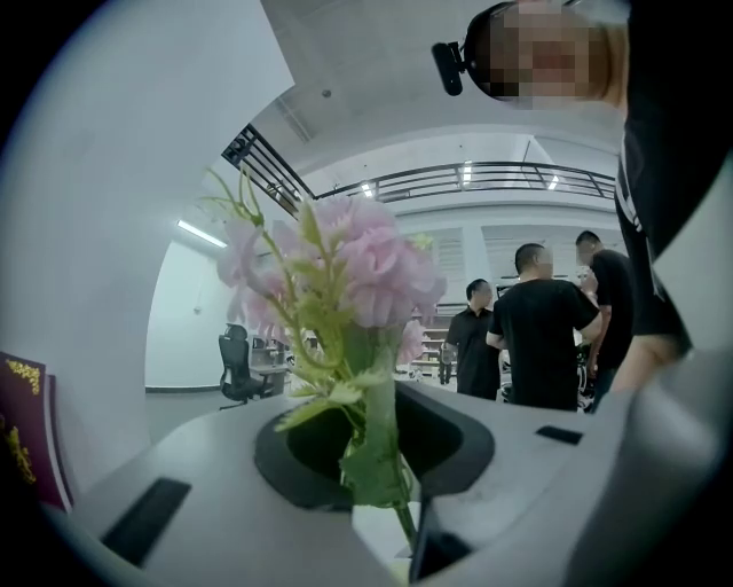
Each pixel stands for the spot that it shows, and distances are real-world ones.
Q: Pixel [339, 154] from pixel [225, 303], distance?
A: 3.7 meters
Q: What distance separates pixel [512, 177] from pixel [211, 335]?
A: 5.5 meters
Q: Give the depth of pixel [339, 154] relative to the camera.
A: 3.1 meters
